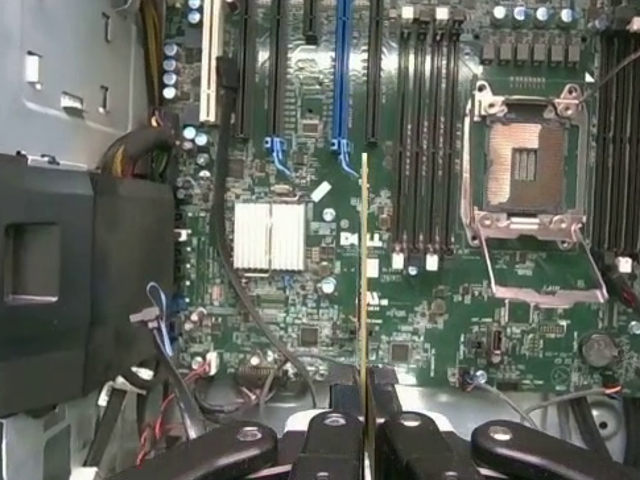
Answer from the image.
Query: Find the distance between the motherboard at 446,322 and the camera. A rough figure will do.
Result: 13 inches
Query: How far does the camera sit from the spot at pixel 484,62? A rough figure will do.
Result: 12 inches
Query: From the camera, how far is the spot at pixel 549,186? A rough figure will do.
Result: 13 inches
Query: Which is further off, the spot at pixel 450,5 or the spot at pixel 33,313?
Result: the spot at pixel 450,5
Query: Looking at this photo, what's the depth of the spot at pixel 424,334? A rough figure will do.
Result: 13 inches
